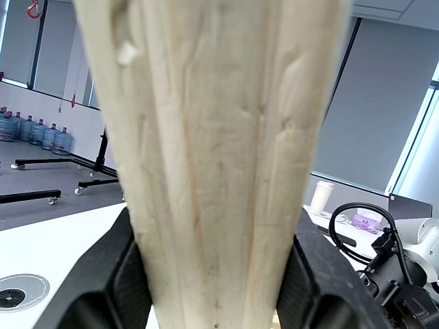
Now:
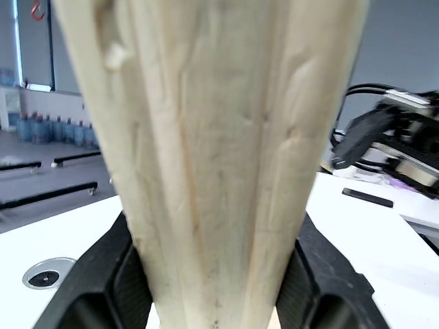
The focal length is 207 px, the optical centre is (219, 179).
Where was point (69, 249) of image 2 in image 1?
[34, 266]
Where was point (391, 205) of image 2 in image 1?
[354, 245]
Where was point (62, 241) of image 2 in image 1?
[29, 256]
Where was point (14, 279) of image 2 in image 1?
out of view
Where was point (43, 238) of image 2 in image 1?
[8, 251]
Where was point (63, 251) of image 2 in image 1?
[28, 268]
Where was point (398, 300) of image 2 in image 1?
out of view
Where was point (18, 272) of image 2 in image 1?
out of view
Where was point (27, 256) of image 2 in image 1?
out of view
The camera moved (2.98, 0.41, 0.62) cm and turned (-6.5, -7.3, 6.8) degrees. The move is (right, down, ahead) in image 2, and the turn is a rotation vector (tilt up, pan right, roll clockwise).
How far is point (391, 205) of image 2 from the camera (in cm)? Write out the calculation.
Same point in image 1: (354, 245)
Lens distortion: small
Corrected for the turn = (354, 245) rotated by (6.5, 7.3, -6.8) degrees = (397, 206)
Disparity in x = 397 - 391 = 6 px, too small to triangulate
Estimated depth ~ 72.1 cm
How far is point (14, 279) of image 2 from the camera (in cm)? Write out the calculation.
Same point in image 1: out of view, so can't triangulate
Estimated depth ~ 24.0 cm
